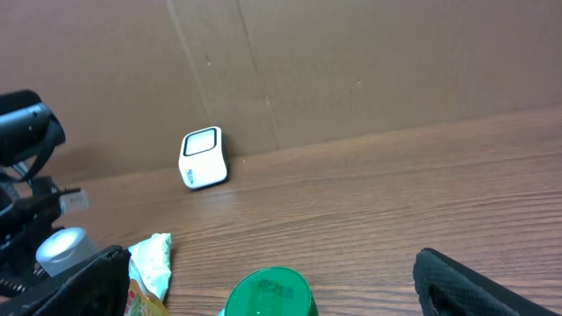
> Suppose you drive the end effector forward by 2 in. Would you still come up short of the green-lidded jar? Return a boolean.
true
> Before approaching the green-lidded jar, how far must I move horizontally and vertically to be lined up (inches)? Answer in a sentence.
The lateral and vertical move bringing the gripper in line with the green-lidded jar is 0.2 in to the left and 4.2 in down.
